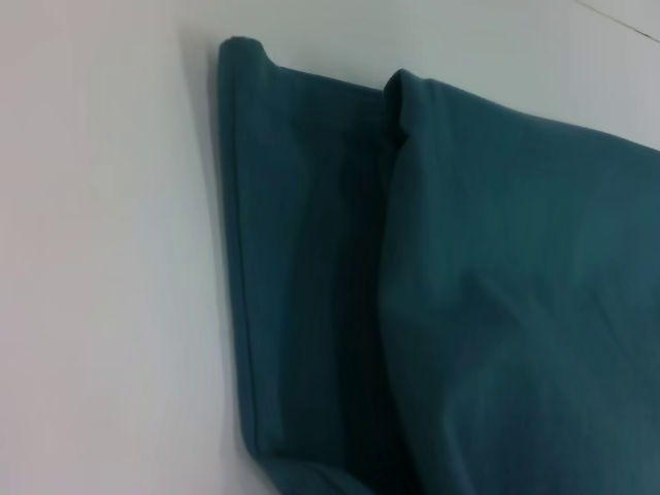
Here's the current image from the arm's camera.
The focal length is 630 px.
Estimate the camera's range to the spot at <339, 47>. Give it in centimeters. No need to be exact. Estimated at 27 cm.
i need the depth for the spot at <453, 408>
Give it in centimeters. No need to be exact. Close to 21 cm.
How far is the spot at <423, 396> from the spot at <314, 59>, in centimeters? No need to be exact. About 14 cm apart.
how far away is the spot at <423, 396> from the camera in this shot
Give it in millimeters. Approximately 209 mm.
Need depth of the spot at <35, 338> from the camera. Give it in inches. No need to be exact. Depth: 7 in.
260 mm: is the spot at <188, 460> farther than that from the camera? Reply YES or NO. NO
